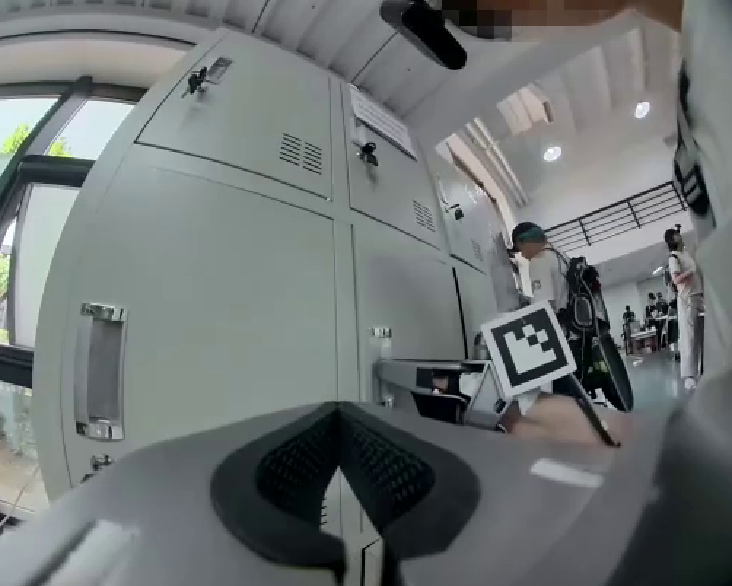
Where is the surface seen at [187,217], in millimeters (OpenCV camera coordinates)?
(-170, -74, 166)

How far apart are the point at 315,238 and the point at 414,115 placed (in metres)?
1.896

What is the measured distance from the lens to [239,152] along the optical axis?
0.218 metres

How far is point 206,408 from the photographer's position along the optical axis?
143 millimetres

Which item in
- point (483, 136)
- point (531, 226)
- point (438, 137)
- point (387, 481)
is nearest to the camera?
point (387, 481)

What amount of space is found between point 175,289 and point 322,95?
46.9 cm

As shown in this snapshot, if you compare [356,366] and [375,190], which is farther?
[375,190]

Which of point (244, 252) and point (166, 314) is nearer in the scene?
point (166, 314)

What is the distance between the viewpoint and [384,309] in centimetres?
31.0

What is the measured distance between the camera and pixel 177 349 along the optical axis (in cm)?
14.0

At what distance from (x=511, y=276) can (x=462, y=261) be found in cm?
67.7

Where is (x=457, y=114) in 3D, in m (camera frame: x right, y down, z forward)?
(0.704, -1.319, 1.336)

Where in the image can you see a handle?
[99,373]

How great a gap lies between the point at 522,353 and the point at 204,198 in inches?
12.86

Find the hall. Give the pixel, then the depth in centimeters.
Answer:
(535, 255), 114.5 centimeters

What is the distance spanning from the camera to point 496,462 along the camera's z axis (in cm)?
5.0

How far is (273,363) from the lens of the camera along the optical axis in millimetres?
192

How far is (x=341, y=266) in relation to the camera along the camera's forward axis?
0.279 m

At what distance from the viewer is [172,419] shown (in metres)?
0.122
